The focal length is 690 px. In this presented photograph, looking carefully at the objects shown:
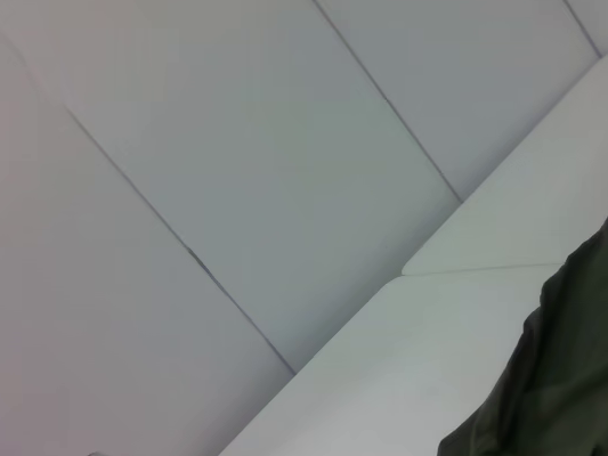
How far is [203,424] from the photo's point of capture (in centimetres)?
101.7

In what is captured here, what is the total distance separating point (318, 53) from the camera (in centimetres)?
109.8

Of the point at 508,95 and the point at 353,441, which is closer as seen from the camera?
the point at 353,441

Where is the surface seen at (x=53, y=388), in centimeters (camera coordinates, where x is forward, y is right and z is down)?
(93.3, -33.3, 21.3)

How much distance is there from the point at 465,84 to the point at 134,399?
741mm

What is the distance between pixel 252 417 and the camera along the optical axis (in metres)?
1.048

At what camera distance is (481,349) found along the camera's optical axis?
71.0 centimetres

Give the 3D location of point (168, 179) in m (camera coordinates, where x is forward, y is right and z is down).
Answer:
(1.018, -0.198, -0.071)

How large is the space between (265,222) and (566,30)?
669 millimetres

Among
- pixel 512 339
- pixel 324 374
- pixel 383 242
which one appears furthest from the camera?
pixel 383 242

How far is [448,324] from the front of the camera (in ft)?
2.647

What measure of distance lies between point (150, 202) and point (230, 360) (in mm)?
265

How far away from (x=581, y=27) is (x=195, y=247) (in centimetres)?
81.3

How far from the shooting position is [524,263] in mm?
807

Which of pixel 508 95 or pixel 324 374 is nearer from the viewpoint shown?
pixel 324 374

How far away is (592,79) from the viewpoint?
1228mm

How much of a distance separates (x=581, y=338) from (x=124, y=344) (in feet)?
2.077

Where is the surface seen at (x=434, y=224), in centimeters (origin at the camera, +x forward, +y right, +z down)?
(117.0, 22.1, -0.7)

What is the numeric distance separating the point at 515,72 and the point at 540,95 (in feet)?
0.219

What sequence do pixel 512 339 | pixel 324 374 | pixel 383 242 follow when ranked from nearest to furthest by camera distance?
1. pixel 512 339
2. pixel 324 374
3. pixel 383 242

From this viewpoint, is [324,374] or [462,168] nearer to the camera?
[324,374]

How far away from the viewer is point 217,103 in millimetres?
1045

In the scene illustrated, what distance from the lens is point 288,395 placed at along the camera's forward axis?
0.967 m
